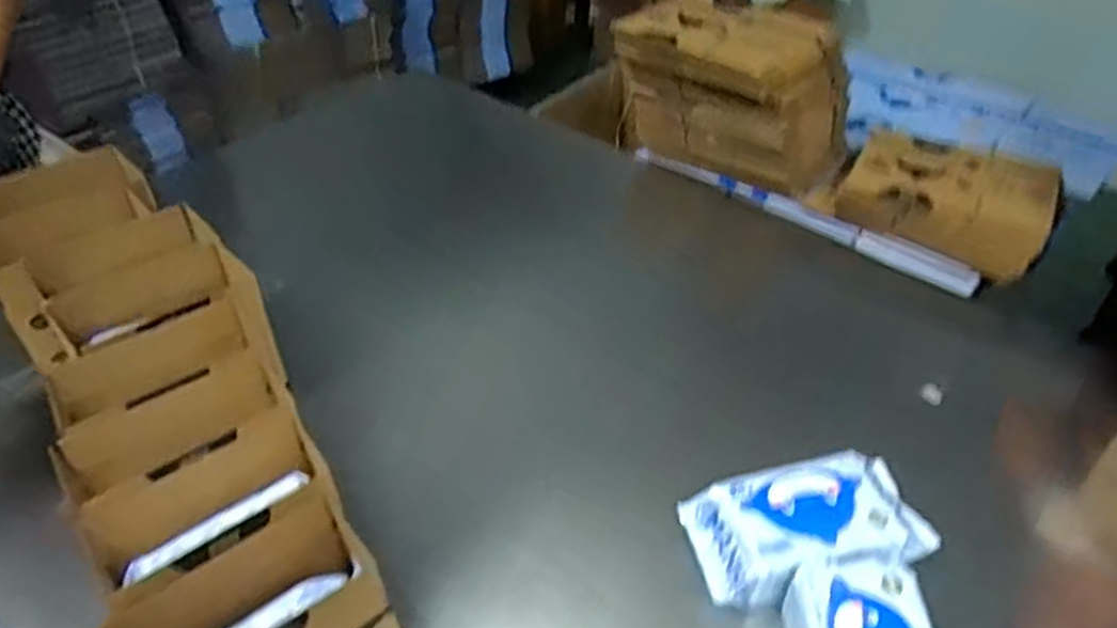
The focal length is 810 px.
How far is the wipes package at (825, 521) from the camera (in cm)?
78.8
